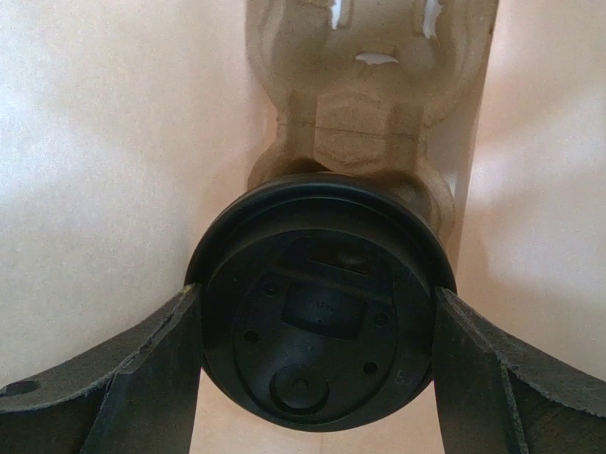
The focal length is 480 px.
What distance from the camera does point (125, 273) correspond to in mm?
210

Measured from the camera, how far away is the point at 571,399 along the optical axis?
0.217 ft

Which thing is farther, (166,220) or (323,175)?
(166,220)

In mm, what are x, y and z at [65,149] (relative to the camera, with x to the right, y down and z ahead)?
(-101, -33, 207)

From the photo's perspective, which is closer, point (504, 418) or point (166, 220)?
point (504, 418)

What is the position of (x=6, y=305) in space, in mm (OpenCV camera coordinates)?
(-134, 36, 219)

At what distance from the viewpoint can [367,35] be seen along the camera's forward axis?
0.592 feet

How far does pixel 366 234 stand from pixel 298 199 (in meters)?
0.02

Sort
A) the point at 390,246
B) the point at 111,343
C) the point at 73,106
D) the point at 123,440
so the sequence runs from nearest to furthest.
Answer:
the point at 123,440
the point at 111,343
the point at 390,246
the point at 73,106

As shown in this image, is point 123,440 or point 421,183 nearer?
point 123,440

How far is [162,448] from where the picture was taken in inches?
3.84

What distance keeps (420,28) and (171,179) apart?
0.12 meters

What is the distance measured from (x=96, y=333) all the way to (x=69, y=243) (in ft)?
0.13

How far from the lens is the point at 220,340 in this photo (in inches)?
5.57

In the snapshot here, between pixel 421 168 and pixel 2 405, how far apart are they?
162mm

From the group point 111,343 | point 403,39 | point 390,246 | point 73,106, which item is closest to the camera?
point 111,343

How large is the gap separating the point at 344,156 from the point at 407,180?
27 mm

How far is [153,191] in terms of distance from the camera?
0.679ft

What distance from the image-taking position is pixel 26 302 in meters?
0.22

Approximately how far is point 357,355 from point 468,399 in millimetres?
44

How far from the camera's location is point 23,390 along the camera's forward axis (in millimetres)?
73

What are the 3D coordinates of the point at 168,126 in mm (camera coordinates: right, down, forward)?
(-56, -42, 204)

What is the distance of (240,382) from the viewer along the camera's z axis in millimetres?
144
